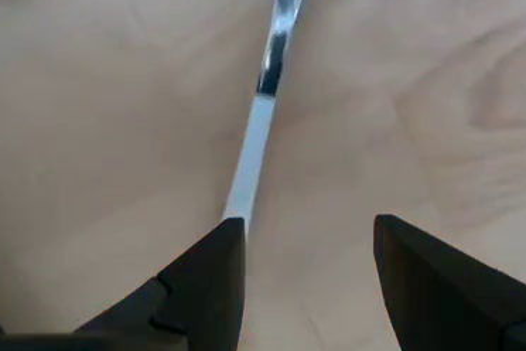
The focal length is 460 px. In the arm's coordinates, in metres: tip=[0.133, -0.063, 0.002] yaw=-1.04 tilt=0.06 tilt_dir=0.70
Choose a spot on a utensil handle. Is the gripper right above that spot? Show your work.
Utensil handle: pixel (242, 194)
Going straight down, the gripper lands at: (303, 210)
Error right in the image: about -0.016 m
Error up in the image: about 0.005 m
Image right, in the arm's axes = (cos(yaw), sin(yaw)) = (cos(-1.04), sin(-1.04)) = (0.506, -0.862)
Image up, in the arm's axes = (-sin(yaw), cos(yaw)) = (0.862, 0.506)
Move = error right * image right + error up * image up = -0.016 * (0.506, -0.862) + 0.005 * (0.862, 0.506) = (-0.004, 0.016) m
Target = tip + move = (0.133, -0.063) + (-0.004, 0.016) = (0.129, -0.047) m
Distance to move = sqrt((-0.004)^2 + 0.016^2) = 0.016 m
Lined up (within 0.02 m)? 0.016 < 0.02, so yes
